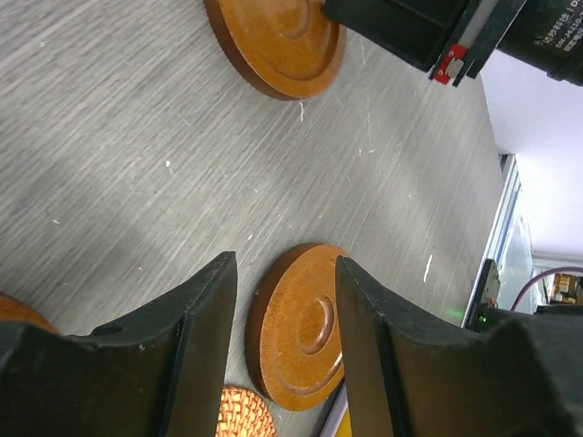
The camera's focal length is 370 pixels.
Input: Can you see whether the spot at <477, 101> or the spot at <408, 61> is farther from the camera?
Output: spot at <477, 101>
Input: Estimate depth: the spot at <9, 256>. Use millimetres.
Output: 131
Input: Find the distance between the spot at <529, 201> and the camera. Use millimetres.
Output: 707
